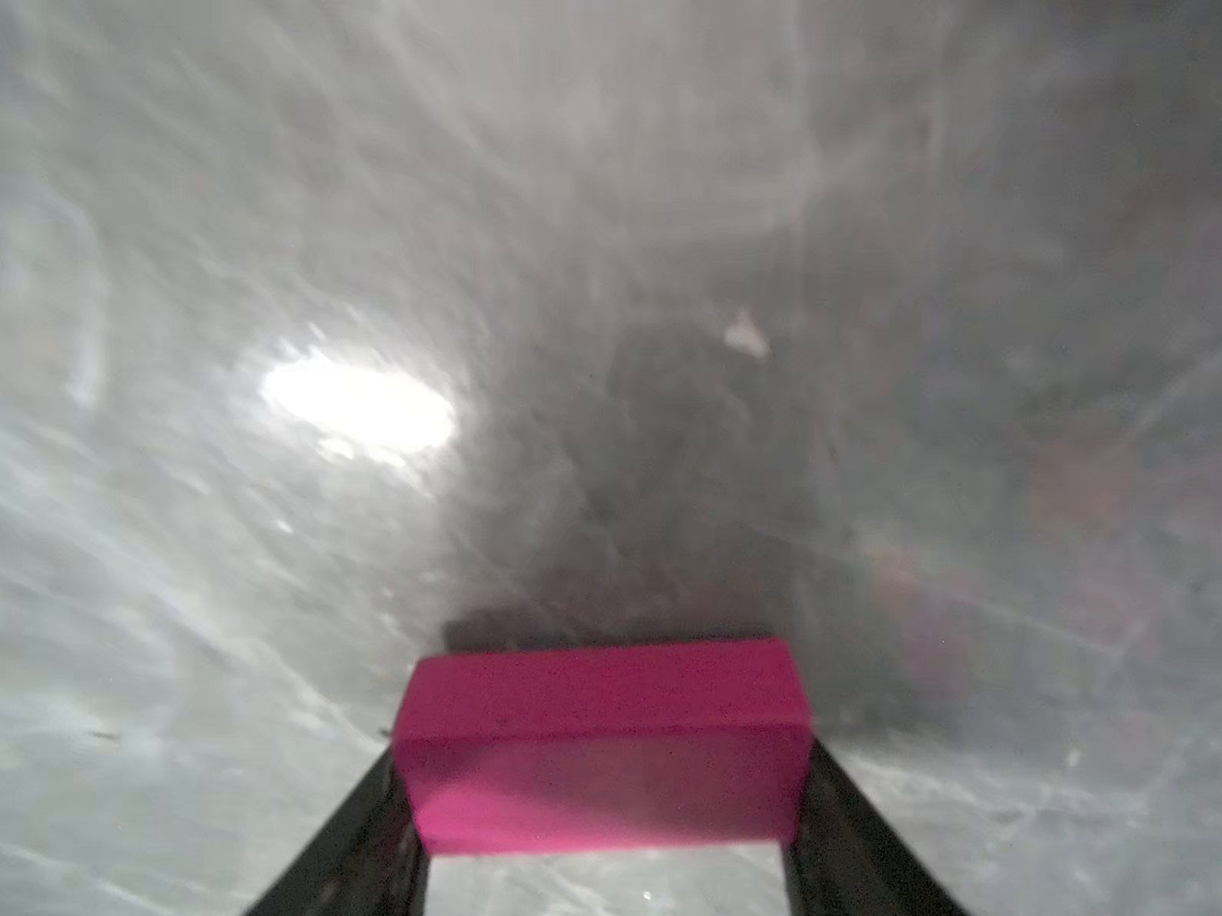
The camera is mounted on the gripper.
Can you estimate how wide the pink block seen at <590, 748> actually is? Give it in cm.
3.1 cm
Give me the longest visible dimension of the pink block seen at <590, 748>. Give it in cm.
6.1 cm
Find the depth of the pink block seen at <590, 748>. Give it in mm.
75 mm
